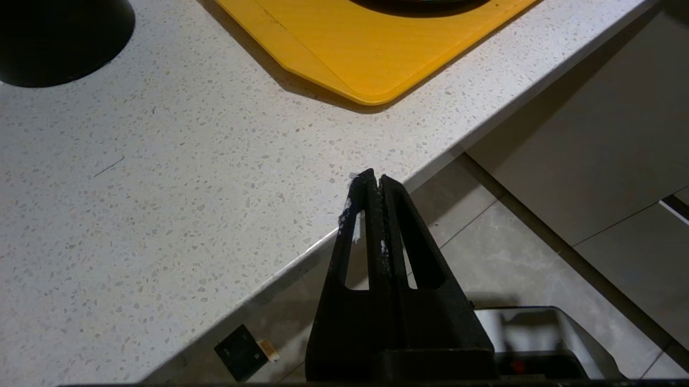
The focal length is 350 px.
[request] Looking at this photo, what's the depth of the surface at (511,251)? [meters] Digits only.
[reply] 1.092
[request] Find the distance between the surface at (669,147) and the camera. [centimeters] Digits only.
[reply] 63.5
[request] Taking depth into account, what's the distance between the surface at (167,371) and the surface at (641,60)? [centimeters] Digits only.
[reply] 79.1
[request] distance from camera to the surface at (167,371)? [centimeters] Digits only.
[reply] 21.3
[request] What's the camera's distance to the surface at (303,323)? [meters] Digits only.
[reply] 1.009
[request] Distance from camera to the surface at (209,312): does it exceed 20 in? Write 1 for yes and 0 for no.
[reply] 0
